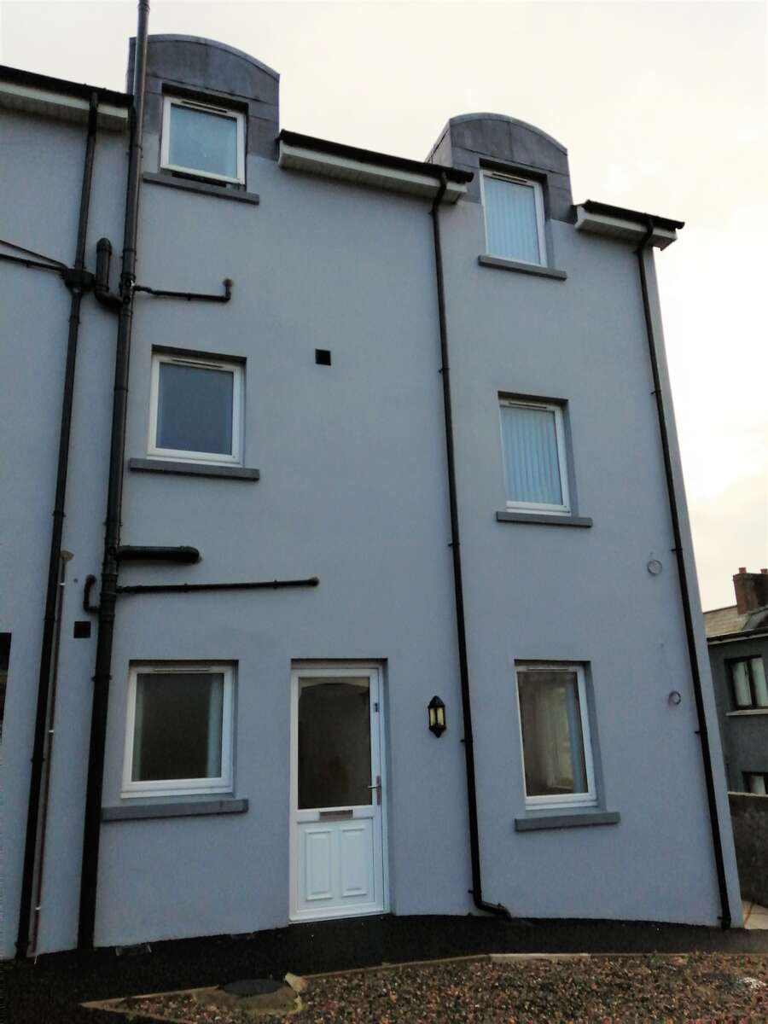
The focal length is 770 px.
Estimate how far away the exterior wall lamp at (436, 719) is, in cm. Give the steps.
Endpoints: (436, 695), (438, 738)
True size ≈ 39.2 cm
Apparent size = sqrt((438 - 436)^2 + (738 - 695)^2) = 43 px
Depth = focal length * true size / apparent size = 770 * 39.2 / 43 = 702.0 cm
